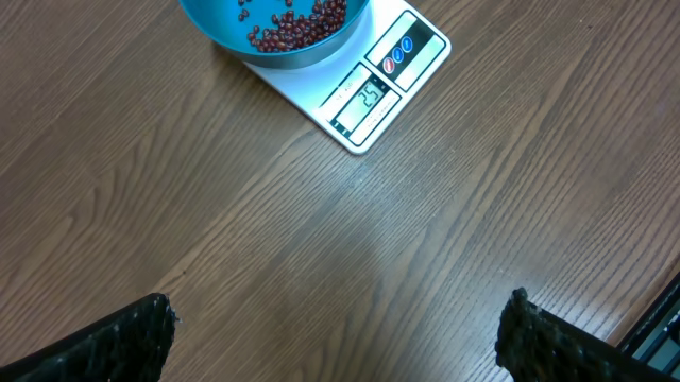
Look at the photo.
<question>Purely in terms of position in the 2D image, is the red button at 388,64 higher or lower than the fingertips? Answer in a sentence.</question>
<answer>The red button at 388,64 is higher in the 2D image.</answer>
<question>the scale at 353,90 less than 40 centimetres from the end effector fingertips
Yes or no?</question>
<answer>Yes</answer>
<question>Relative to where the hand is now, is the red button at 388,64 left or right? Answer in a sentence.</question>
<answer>Aligning the TCP with the red button at 388,64 requires a shift to the right.</answer>
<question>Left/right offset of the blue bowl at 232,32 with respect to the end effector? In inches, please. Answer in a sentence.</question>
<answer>In the left-right direction, the blue bowl at 232,32 is displaced from the claw by 4.0 inches to the left.</answer>
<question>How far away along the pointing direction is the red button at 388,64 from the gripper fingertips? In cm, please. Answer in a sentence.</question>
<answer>The gripper's remaining advance to be level with the red button at 388,64 is 29.4 centimetres.</answer>
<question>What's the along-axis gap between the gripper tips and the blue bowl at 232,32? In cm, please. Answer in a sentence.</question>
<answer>The forward distance from the fingertips along the tool axis to the blue bowl at 232,32 is 28.4 centimetres.</answer>
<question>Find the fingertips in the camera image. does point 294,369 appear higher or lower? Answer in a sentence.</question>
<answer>Point 294,369 is lower in the camera image.</answer>
